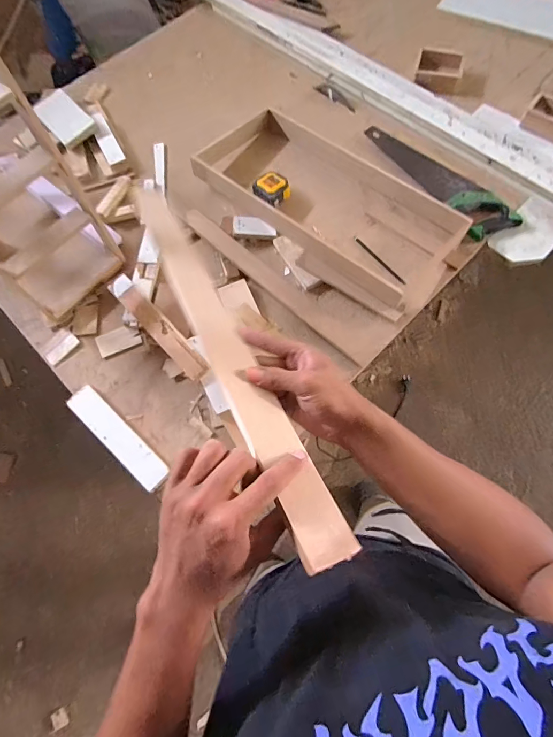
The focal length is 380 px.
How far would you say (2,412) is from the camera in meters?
1.591

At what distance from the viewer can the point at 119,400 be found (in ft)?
2.570

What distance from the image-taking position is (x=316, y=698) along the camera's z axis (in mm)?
271

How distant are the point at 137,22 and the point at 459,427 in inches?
86.01

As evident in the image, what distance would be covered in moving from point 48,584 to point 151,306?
3.942 ft

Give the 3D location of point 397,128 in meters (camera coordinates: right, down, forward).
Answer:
(0.314, -0.626, 0.995)

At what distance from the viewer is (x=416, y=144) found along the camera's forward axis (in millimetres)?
972

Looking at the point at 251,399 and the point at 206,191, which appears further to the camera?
the point at 206,191

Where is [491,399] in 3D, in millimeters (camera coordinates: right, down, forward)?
(838, 120, 1491)

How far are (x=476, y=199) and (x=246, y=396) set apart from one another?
0.807m

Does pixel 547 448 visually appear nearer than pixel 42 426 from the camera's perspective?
Yes

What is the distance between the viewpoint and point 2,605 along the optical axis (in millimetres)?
1325

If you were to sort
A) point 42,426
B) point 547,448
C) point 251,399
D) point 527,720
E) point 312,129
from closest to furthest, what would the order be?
1. point 527,720
2. point 251,399
3. point 312,129
4. point 547,448
5. point 42,426

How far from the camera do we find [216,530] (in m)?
0.283

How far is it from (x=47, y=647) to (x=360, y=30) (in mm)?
2210

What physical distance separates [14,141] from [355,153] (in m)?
0.895

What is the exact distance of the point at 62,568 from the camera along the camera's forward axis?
1.398 metres

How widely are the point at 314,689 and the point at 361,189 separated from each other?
97.1 centimetres

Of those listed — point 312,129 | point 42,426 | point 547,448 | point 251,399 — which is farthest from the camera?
point 42,426

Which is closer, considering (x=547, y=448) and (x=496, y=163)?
(x=496, y=163)

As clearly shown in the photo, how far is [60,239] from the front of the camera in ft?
2.543

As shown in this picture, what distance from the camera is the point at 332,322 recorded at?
81.8 cm

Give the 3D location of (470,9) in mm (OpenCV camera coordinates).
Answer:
(589, -1088, 1157)
